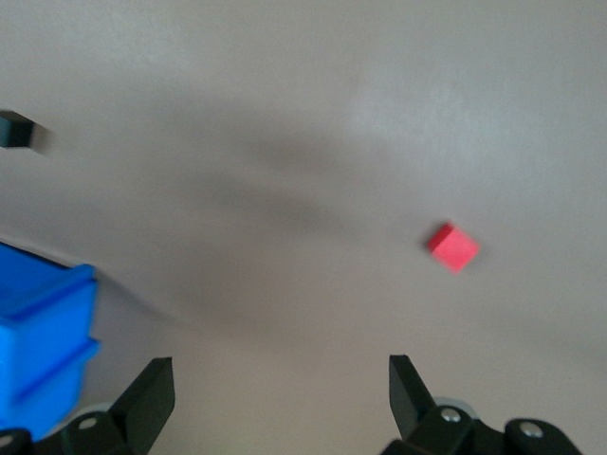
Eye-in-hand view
Of pixel (83, 185) and pixel (332, 21), the more distant from the viewpoint is pixel (83, 185).
From the viewpoint of this photo, pixel (137, 84) is 16.6 in away.
Relative to the camera, pixel (128, 350) sits at a depth of 20.8 in.
